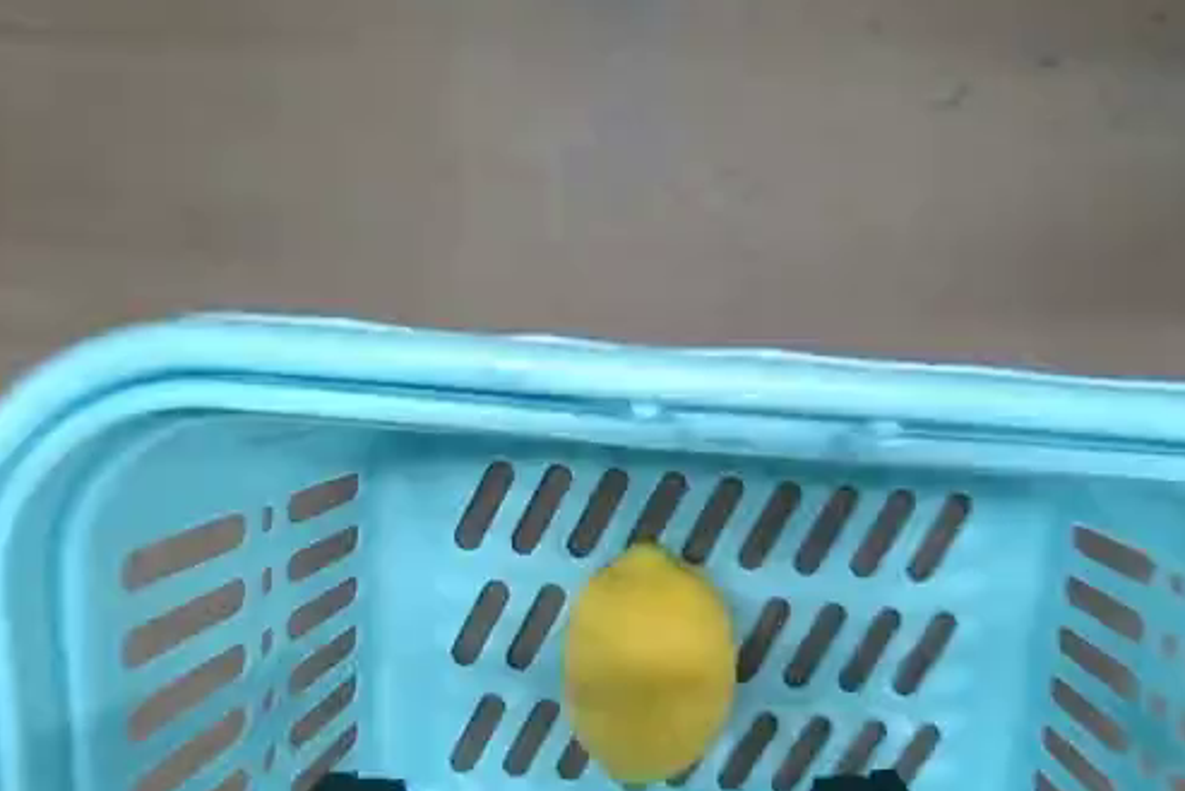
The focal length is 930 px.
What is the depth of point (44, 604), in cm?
18.8
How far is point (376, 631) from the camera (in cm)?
35.8
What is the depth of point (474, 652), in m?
0.368
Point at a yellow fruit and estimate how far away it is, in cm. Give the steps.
Pixel: (647, 640)
Edge pixels: (648, 544), (648, 782)
Size in pixels = 782 - 544 = 238 px
Physical size ≈ 8.3 cm
Depth = focal length · physical size / size in pixels = 930 · 8.3 / 238 = 32.4 cm
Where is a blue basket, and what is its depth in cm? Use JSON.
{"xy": [246, 556], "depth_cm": 26.2}
